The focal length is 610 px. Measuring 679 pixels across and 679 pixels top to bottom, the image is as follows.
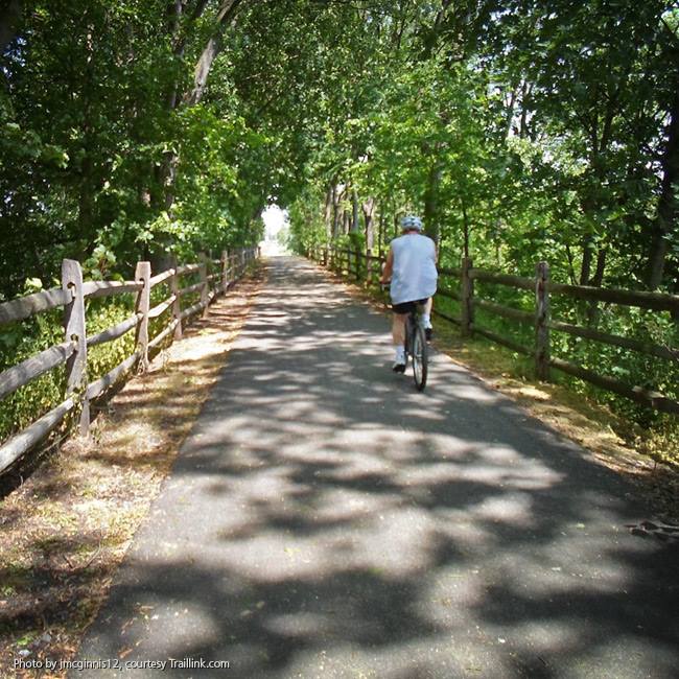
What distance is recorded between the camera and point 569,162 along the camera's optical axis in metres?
9.83

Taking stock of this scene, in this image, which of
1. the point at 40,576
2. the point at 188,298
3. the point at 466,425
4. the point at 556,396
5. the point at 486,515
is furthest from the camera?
the point at 188,298

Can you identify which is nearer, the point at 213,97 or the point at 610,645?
the point at 610,645

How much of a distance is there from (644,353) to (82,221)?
8033 mm

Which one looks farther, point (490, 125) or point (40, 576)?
point (490, 125)

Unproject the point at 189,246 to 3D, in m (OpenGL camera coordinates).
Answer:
(-2.52, 1.57, -10.26)

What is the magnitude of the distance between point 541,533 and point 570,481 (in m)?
0.92

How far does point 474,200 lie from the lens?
12.0 m

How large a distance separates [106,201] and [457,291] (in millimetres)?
6853

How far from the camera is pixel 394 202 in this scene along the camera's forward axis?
19.5 m

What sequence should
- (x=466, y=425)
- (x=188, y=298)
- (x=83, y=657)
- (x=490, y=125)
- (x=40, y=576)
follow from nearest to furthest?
(x=83, y=657) < (x=40, y=576) < (x=466, y=425) < (x=490, y=125) < (x=188, y=298)

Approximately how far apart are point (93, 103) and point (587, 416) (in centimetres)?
807

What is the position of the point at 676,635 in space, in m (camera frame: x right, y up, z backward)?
(1.46, -1.28, -2.64)

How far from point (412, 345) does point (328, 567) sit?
412 cm

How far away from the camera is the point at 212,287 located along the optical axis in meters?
17.5

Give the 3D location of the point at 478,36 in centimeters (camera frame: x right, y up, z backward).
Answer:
(182, 397, -798)

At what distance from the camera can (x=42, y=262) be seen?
9.80 meters

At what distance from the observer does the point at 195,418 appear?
5.79m

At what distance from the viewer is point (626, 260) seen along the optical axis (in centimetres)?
909

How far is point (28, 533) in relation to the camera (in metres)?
3.49

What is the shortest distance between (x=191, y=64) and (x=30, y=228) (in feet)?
11.9

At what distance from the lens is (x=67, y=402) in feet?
15.8

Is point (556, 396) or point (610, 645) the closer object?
point (610, 645)
